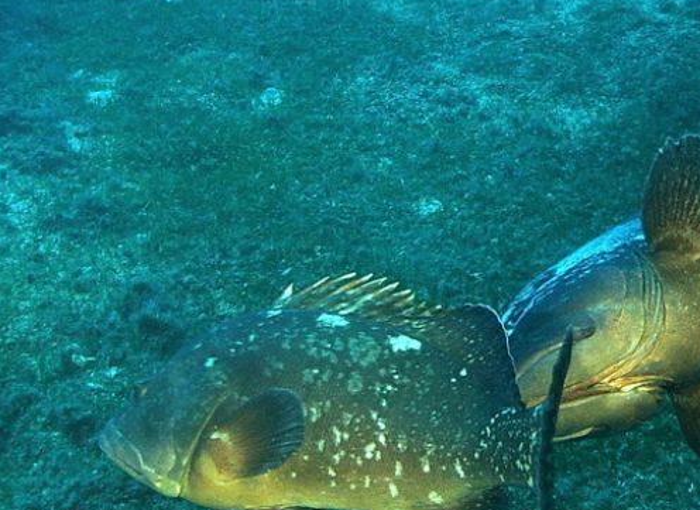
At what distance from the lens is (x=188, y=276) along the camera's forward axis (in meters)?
5.27

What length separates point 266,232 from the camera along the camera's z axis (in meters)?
5.47

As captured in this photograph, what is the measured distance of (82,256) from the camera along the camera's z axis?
18.4ft

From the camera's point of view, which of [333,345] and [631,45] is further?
[631,45]

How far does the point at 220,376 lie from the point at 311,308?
1.62 ft

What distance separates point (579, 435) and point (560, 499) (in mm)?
508

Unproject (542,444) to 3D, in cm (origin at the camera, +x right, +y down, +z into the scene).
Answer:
(63, 60, 260)

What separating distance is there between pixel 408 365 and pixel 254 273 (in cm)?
220

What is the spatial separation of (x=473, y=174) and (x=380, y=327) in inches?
99.4

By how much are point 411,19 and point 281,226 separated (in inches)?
127

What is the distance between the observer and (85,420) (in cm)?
450

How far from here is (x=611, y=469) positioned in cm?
375

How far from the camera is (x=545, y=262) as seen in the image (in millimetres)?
4761

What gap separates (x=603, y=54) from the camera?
6.36m

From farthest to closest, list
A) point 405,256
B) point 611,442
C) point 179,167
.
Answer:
point 179,167 → point 405,256 → point 611,442

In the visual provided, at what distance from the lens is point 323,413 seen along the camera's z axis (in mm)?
3130

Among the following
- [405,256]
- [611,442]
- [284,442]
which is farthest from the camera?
[405,256]

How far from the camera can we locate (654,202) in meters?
3.46

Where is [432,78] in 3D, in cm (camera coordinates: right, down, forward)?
(72, -153, 671)

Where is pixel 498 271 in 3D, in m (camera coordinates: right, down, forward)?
(0.90, 0.10, 4.77)

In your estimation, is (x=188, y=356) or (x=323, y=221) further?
(x=323, y=221)

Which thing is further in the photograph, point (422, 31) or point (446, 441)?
point (422, 31)

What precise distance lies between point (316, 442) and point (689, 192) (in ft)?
6.29
